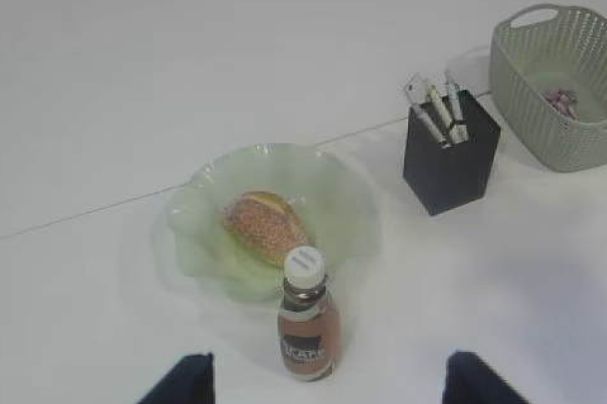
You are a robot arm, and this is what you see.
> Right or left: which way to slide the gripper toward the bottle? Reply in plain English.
With respect to the fingers, the bottle is located on the left.
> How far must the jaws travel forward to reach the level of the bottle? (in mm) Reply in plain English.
The fingertips would come level with the bottle after a forward move of 355 mm.
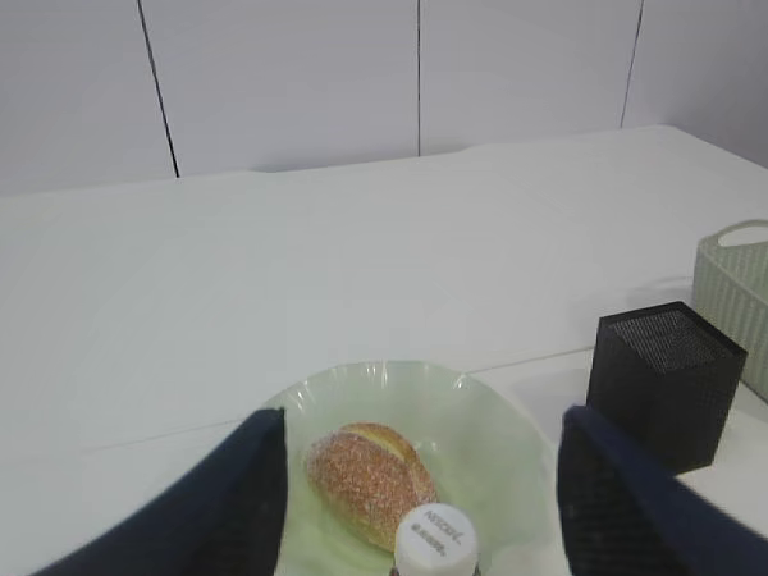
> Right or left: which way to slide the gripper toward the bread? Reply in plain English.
With respect to the fingers, the bread is located on the left.
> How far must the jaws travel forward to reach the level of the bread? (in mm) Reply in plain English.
The fingertips would come level with the bread after a forward move of 232 mm.
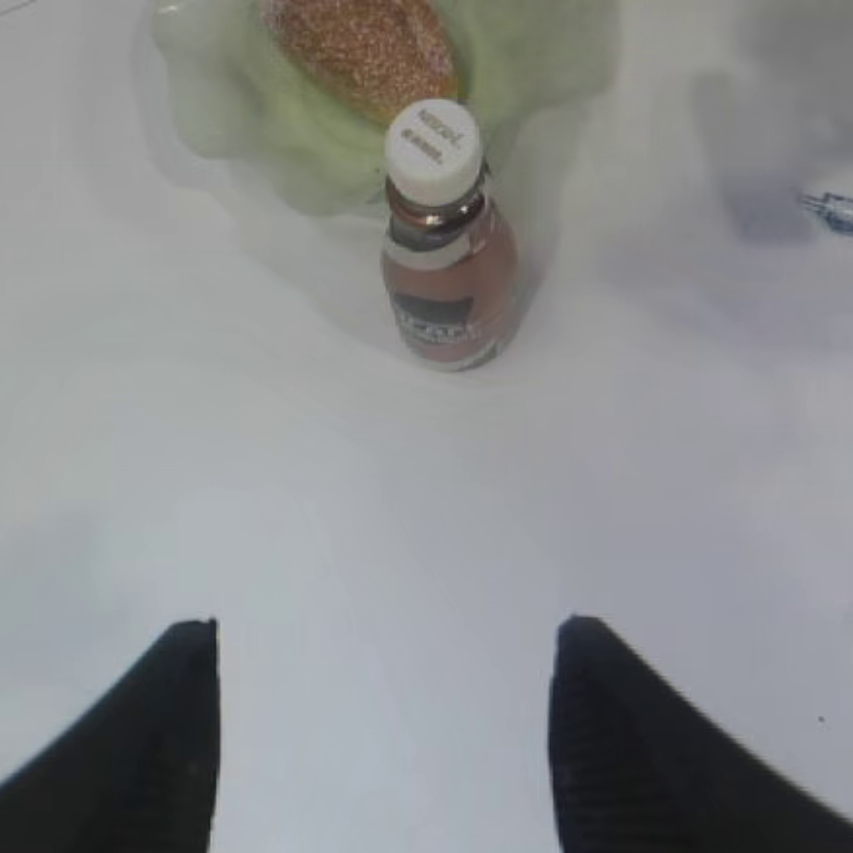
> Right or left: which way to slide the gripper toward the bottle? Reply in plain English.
With respect to the fingers, the bottle is located on the right.
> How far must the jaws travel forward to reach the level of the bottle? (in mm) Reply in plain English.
The fingertips would come level with the bottle after a forward move of 257 mm.
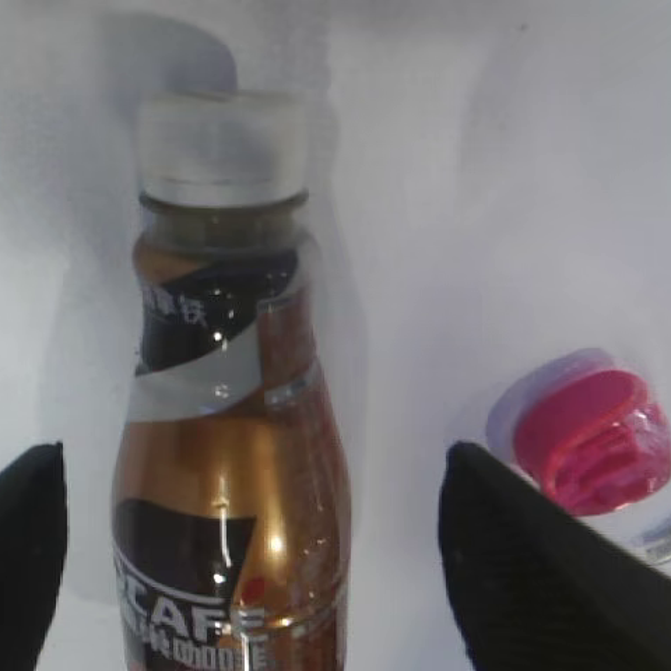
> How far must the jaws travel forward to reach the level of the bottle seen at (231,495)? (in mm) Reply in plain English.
The fingertips would come level with the bottle seen at (231,495) after a forward move of 12 mm.
